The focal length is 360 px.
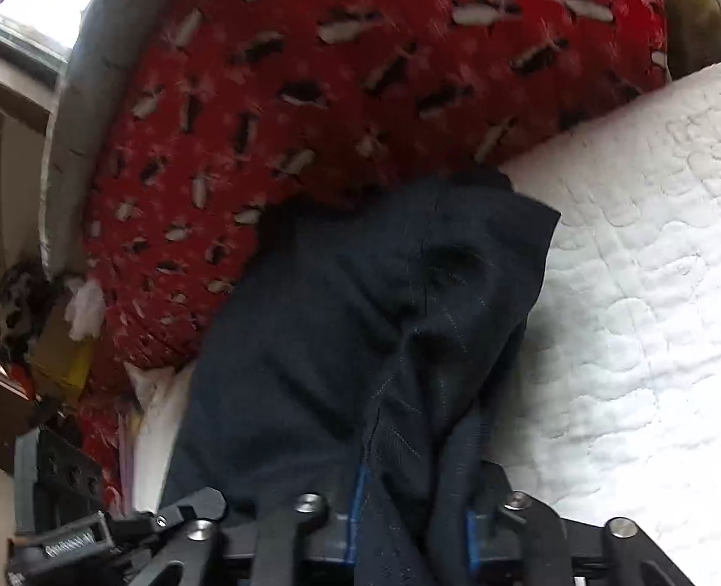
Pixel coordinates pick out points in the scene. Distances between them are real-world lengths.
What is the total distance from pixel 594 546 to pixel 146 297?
1.909 ft

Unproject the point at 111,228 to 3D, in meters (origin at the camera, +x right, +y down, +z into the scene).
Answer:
(-0.324, -0.094, 0.381)

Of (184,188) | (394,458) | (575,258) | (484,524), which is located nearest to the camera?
(484,524)

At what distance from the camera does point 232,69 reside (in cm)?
23.7

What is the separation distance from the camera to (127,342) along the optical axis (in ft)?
2.024

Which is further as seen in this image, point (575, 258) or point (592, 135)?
point (592, 135)

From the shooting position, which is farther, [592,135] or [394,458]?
[592,135]

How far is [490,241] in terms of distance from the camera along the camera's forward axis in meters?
0.123

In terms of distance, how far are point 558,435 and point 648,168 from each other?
141 millimetres

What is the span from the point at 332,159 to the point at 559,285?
22.4 centimetres

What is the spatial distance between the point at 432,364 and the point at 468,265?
0.126 ft

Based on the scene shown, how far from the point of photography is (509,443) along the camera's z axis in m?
0.128

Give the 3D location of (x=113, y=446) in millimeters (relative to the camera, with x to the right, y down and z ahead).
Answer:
(-767, 419, 825)

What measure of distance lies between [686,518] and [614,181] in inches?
6.23

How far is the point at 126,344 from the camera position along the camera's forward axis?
0.622 m

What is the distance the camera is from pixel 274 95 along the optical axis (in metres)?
0.256

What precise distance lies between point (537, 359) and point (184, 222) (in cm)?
37.7

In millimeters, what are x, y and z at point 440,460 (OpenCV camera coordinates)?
(23, 49, 96)

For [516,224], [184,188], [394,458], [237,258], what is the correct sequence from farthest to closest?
1. [237,258]
2. [184,188]
3. [516,224]
4. [394,458]

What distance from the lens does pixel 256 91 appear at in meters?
0.253

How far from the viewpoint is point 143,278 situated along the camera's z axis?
454mm

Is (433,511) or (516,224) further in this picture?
(516,224)

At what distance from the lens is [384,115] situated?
0.262 m
